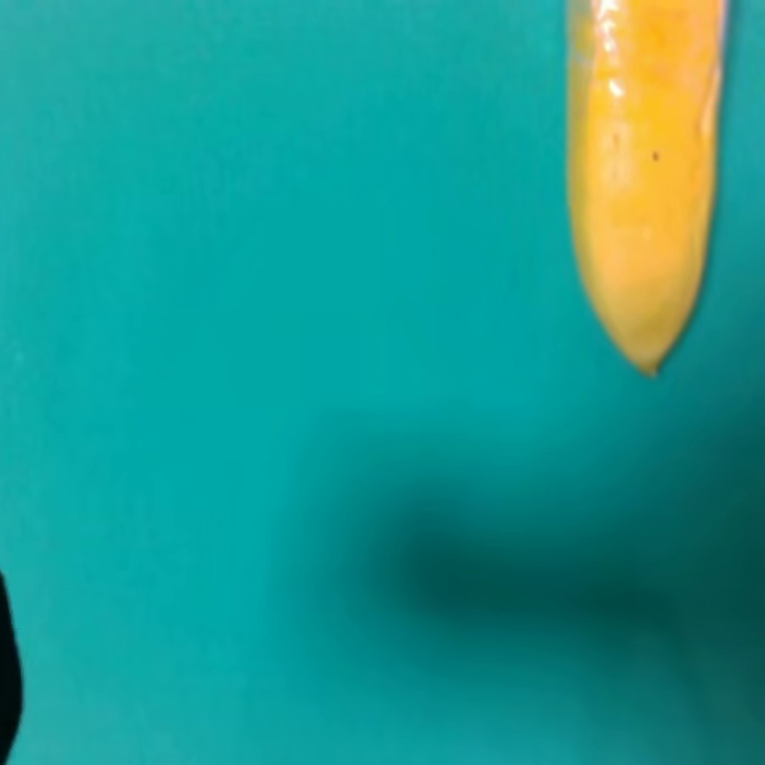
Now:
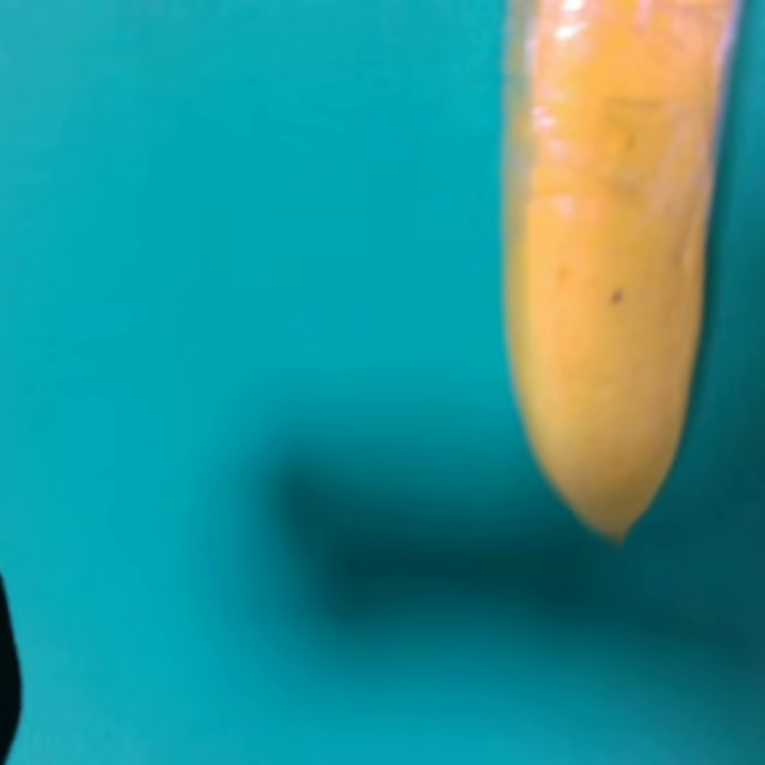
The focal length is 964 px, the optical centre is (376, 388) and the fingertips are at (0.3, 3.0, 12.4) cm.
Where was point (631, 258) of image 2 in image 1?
[665, 127]
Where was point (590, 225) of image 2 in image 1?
[635, 103]
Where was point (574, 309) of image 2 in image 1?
[624, 166]
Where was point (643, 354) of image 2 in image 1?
[673, 202]
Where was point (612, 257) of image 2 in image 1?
[652, 126]
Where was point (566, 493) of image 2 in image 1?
[613, 323]
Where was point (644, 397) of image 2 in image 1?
[675, 237]
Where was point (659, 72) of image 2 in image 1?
out of view
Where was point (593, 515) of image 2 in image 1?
[633, 345]
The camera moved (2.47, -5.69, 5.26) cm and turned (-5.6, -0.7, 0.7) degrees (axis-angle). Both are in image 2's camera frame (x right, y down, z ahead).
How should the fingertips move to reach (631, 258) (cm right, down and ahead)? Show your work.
In image 1: (665, 127)
Lens distortion: small
With the camera's turn undone = (665, 127) rotated by (5.6, 0.7, -0.7) degrees = (684, 18)
Disparity in y = 18 − 258 = -240 px
Pixels from centre = 18 − 388 = -370 px
Depth = (focal length × move down − pixels from centre × move ahead) ÷ disparity = (964 × (-5.69) − (-370) × 5.26) ÷ (-240) = (-5485.16 − (-1946.2)) ÷ (-240) = -3538.96 ÷ (-240) = 14.7 cm
Right of the camera = (x − centre x) × depth ÷ focal length = (631 − 376) × 14.7 ÷ 964 = 3.9 cm
Down from the camera = (y − centre y) × depth ÷ focal length = (258 − 388) × 14.7 ÷ 964 = -2.0 cm
From the fingertips = (right, down, depth) − fingertips = (3.9, -2.0, 14.7) − (0.3, 3.0, 12.4) = (3.6, -5.0, 2.3) cm
Is that point where the fingertips would close? no
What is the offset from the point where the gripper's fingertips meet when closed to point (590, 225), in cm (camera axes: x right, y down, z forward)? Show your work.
In image 1: (635, 103)
Lens distortion: small
With the camera's turn undone = (635, 103) rotated by (5.6, 0.7, -0.7) degrees = (653, -7)
Disparity in y = -7 − 225 = -232 px
Pixels from centre = -7 − 388 = -395 px
Depth = (focal length × move down − pixels from centre × move ahead) ÷ disparity = (964 × (-5.69) − (-395) × 5.26) ÷ (-232) = (-5485.16 − (-2077.7)) ÷ (-232) = -3407.46 ÷ (-232) = 14.7 cm
Right of the camera = (x − centre x) × depth ÷ focal length = (590 − 376) × 14.7 ÷ 964 = 3.3 cm
Down from the camera = (y − centre y) × depth ÷ focal length = (225 − 388) × 14.7 ÷ 964 = -2.5 cm
From the fingertips = (right, down, depth) − fingertips = (3.3, -2.5, 14.7) − (0.3, 3.0, 12.4) = (3.0, -5.5, 2.3) cm
Is that point where the fingertips would close? no
